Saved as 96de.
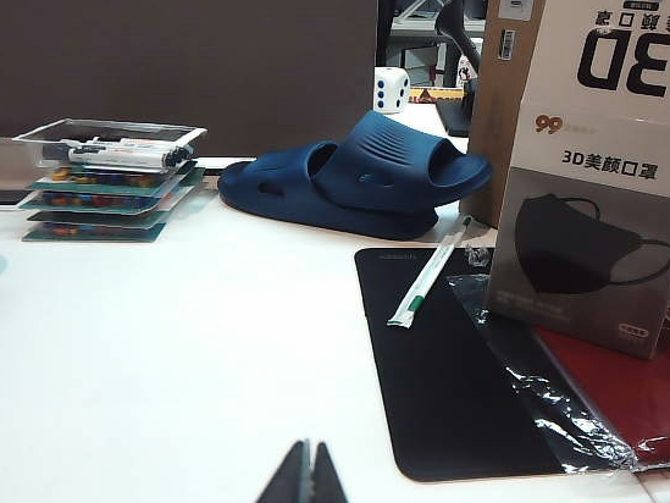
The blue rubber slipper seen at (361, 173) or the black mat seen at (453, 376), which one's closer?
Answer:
black mat
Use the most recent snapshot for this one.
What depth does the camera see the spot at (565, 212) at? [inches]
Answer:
14.9
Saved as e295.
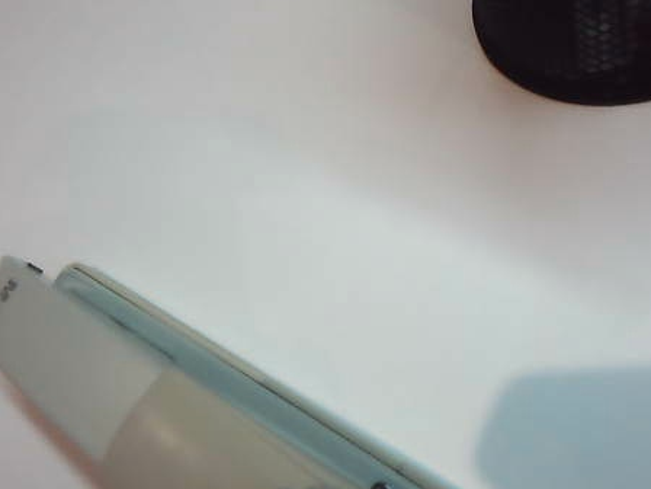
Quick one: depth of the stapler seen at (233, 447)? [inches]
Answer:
4.6
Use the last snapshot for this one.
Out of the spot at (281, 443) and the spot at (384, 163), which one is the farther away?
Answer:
spot at (384, 163)
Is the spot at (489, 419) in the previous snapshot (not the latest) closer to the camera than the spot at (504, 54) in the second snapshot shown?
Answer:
nope
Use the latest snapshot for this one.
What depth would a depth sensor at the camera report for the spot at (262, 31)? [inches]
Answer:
8.9
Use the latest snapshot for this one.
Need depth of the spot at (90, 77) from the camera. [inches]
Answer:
10.0
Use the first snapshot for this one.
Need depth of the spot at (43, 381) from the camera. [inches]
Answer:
14.9
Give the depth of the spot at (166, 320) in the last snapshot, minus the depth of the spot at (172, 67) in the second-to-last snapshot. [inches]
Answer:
-20.7
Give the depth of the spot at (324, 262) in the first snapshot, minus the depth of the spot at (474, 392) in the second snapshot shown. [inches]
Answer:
15.3
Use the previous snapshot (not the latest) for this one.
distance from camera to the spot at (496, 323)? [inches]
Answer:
17.2
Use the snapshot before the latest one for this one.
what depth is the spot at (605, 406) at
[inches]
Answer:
13.8
